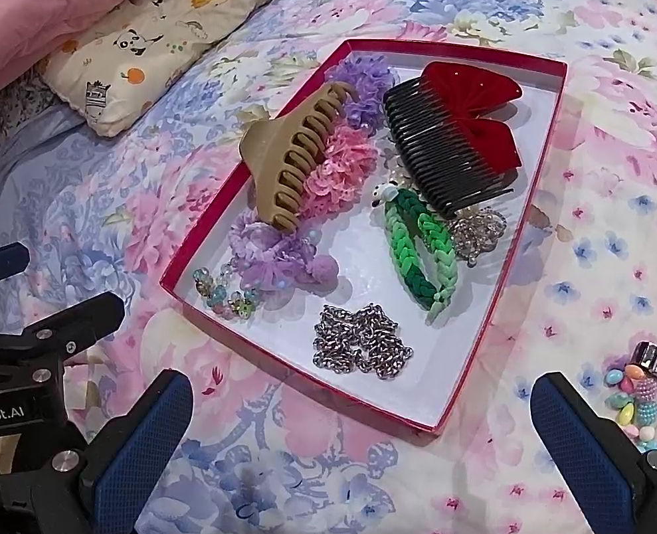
| true distance pixel (355,76) to pixel (651,88) (centimeters) | 27.4 |
| larger camera distance pixel (651,88) or pixel (543,339) | pixel (651,88) |
| pixel (656,141) → pixel (543,339) length (centimeters) | 19.5 |
